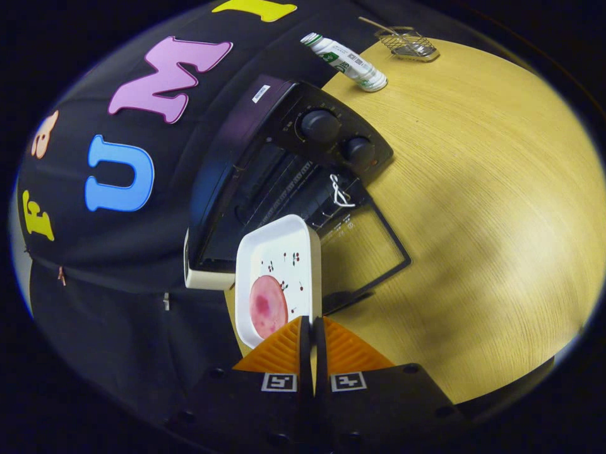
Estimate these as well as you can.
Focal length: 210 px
Tell which is farther away: the table @ (474, 220) or the surface at (157, 323). the surface at (157, 323)
Report the point-to-point distance between the surface at (366, 93) and the table @ (474, 220). Use m. A rough figure will do. around 0.36 m
Estimate the distance that separates the surface at (445, 244) and the surface at (157, 323). Use m. A rough figure will do. around 1.05 m
What's the z-distance of the surface at (445, 244) from the camera? Use m. A rough figure will do. around 0.20 m
